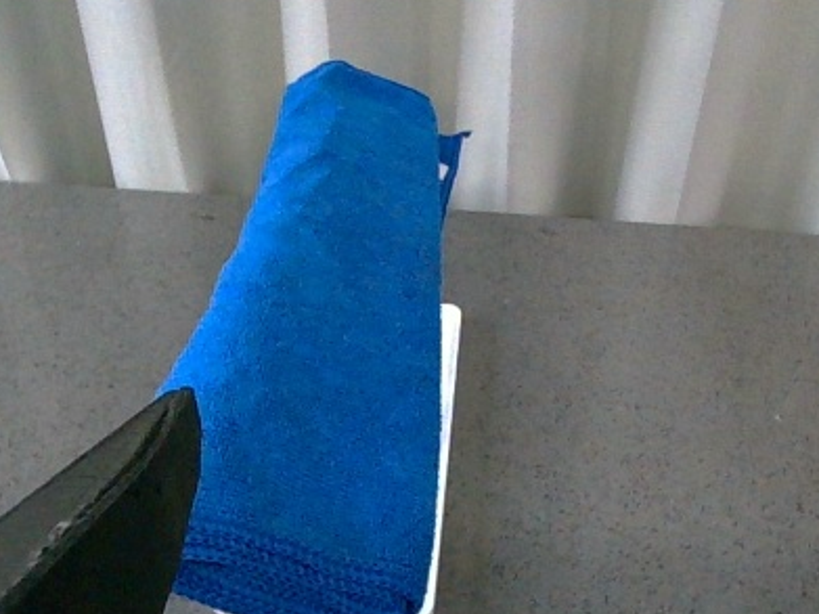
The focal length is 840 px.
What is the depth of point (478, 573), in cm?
40.8
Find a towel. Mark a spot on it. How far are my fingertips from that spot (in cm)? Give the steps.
Where the fingertips would meet: at (529, 425), depth ≈ 10.2 cm
Towel: at (311, 357), depth ≈ 28.9 cm
Ahead = object depth - fingertip depth = 28.9 - 10.2 = 18.7 cm
Right of the fingertips ≈ -5.9 cm
Down from the fingertips ≈ 1.6 cm
Straight-line distance = √(ahead² + right² + down²) = √(18.7² + (-5.9)² + 1.6²) = 19.7 cm
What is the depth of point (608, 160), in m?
0.714
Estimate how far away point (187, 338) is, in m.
0.558
